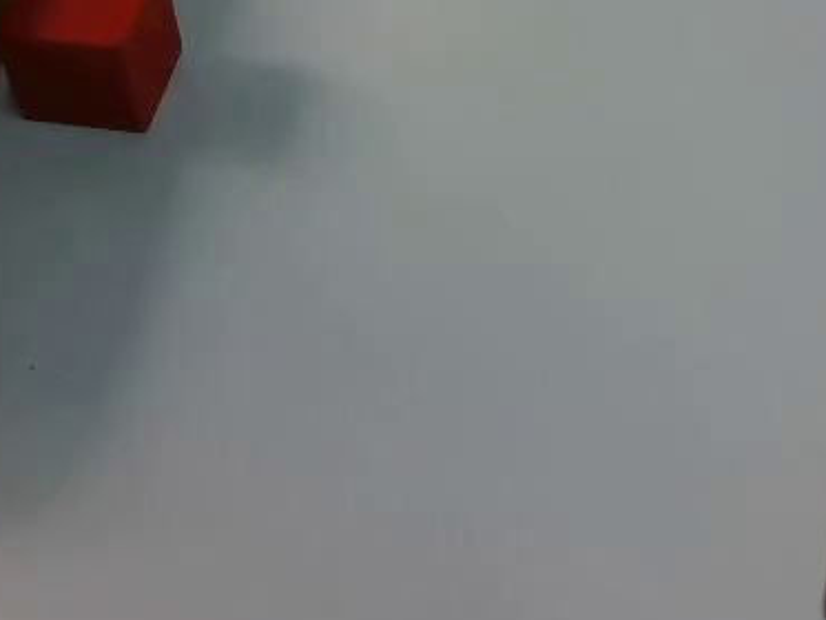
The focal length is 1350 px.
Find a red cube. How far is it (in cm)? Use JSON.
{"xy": [89, 38], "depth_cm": 48.7}
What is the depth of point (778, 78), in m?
0.532
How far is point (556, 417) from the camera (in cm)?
43.5
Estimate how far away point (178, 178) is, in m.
0.508
